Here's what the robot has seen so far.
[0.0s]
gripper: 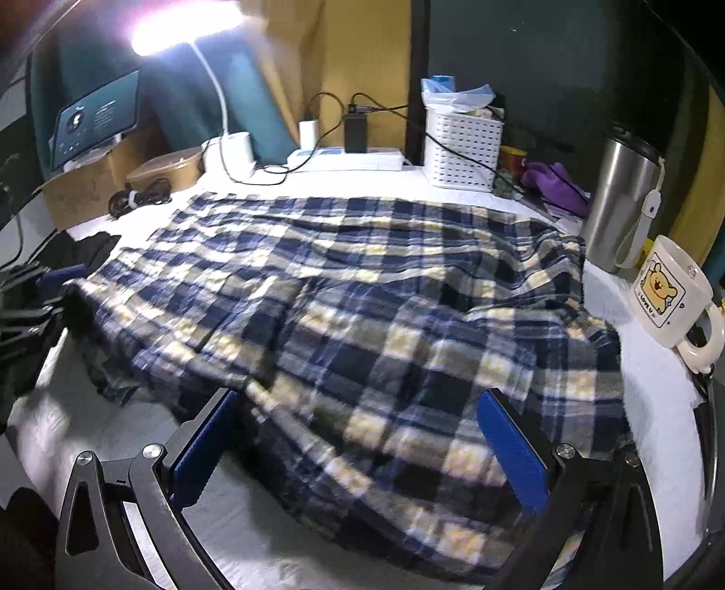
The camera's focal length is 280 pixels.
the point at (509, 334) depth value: 13 cm
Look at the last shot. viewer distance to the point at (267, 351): 14 cm
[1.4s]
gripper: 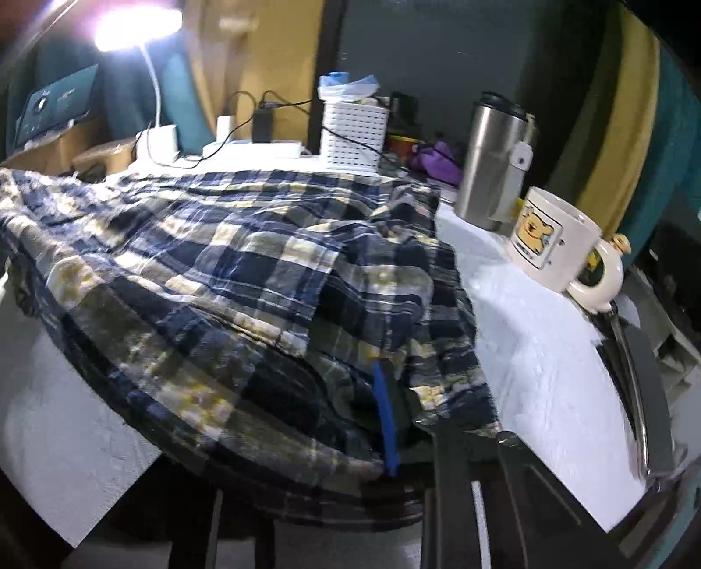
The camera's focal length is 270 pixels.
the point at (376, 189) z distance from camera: 29 cm
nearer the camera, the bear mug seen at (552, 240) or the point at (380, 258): the point at (380, 258)
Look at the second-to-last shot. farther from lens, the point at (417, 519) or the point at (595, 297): the point at (595, 297)
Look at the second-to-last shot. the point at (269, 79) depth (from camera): 31 cm
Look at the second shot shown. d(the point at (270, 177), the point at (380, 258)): 22 cm
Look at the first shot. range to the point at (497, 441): 9 cm
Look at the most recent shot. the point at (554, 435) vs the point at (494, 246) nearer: the point at (554, 435)
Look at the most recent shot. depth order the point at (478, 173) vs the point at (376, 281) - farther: the point at (478, 173)
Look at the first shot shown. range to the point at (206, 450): 7 cm
